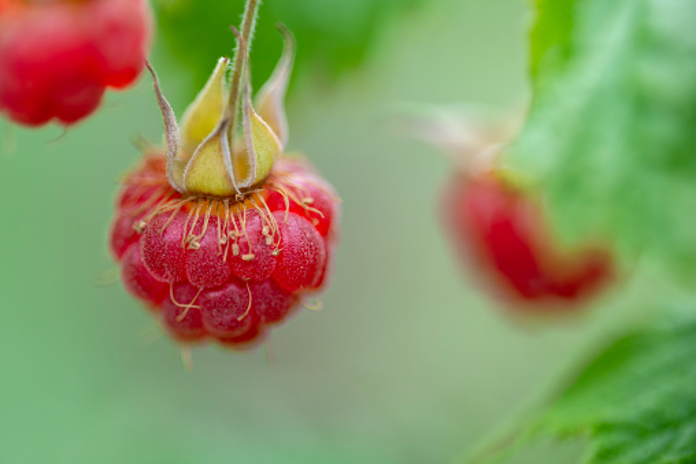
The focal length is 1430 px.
The raspberry seen at column 508, row 223 and the partial red raspberry seen at column 224, row 252 are 4.5 cm apart.
Measured end to end, the raspberry seen at column 508, row 223 is approximately 2.4 cm.
The depth at the partial red raspberry seen at column 224, row 252 is 10.3 cm.
